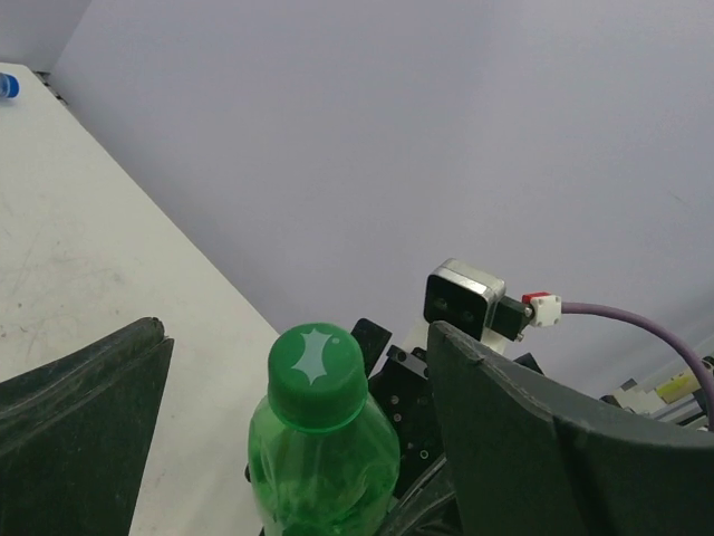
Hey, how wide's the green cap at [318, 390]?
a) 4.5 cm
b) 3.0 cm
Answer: b
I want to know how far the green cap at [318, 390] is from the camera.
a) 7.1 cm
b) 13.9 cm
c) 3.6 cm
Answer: b
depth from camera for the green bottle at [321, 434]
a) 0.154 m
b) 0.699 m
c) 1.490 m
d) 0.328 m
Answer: a
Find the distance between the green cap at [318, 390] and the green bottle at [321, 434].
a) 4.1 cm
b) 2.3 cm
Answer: b
